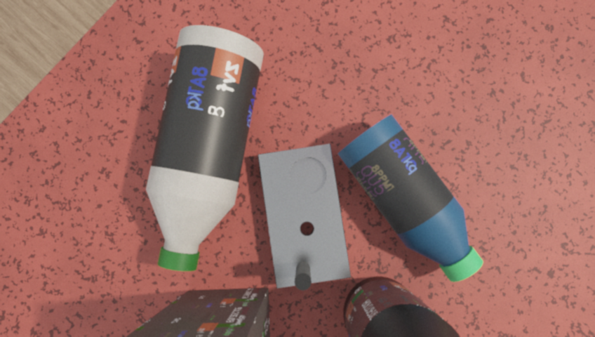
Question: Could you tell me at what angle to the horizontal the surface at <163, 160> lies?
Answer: about 29 degrees

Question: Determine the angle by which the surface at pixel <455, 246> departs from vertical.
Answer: about 62 degrees

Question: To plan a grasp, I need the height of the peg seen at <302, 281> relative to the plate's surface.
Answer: about 5 cm

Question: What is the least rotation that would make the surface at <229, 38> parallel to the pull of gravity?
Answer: about 67 degrees

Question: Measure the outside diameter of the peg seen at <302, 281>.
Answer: about 1 cm

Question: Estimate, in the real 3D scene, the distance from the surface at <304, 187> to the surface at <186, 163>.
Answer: about 10 cm

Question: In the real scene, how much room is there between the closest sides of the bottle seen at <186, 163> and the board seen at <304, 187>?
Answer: about 1 cm

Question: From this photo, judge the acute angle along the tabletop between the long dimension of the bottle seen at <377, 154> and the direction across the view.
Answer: about 54 degrees

